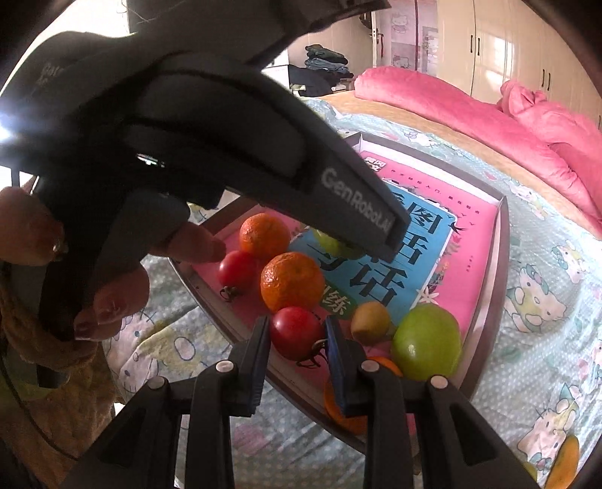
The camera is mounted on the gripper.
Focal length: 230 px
Give the depth of the red tomato at (296, 332) relative to the camera.
Options: 7 centimetres | 11 centimetres | 19 centimetres | 4 centimetres
11 centimetres
Need depth of pixel (226, 275) from the camera.
Options: 15 centimetres | 8 centimetres
15 centimetres
Which has more distance from the camera: pixel (481, 363) or pixel (408, 202)?
Options: pixel (408, 202) | pixel (481, 363)
pixel (408, 202)
In terms of distance to the camera, which is greater: pixel (452, 337) or pixel (462, 225)?
Options: pixel (452, 337) | pixel (462, 225)
pixel (462, 225)
Where along the depth axis is pixel (419, 192), counting from the camera?
Options: 14 centimetres | 24 centimetres | 8 centimetres | 42 centimetres
24 centimetres
Has pixel (147, 289) got more than 3 centimetres of space between it and the camera?
Options: Yes | No
Yes
